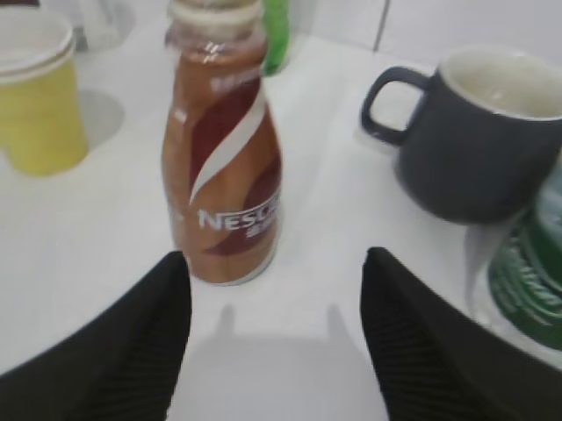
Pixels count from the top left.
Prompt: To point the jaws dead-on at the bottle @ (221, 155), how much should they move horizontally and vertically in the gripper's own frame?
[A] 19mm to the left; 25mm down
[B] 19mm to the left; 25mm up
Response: [B]

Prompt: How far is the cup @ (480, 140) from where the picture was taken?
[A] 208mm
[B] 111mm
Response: [A]

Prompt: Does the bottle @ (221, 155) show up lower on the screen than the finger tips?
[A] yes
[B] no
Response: [B]

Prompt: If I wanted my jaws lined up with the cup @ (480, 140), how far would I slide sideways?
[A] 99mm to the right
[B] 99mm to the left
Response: [A]

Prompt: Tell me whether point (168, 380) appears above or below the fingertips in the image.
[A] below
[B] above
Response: [A]

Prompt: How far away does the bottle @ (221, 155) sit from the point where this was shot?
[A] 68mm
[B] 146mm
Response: [B]

